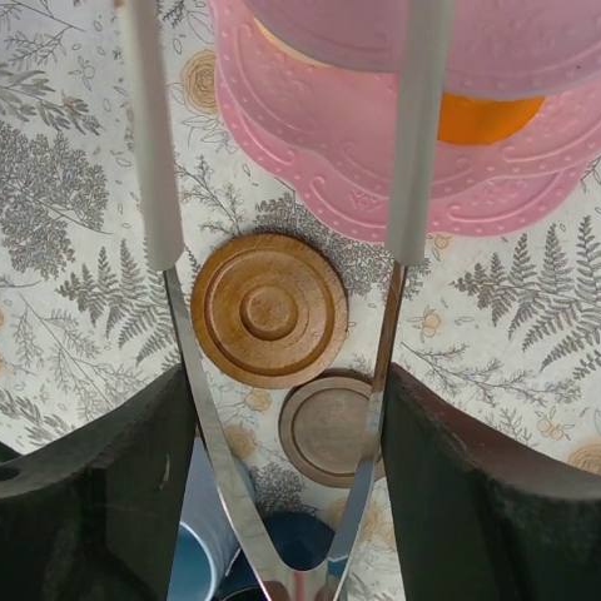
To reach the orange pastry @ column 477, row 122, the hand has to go right.
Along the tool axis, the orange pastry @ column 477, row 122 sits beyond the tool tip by 114 millimeters.
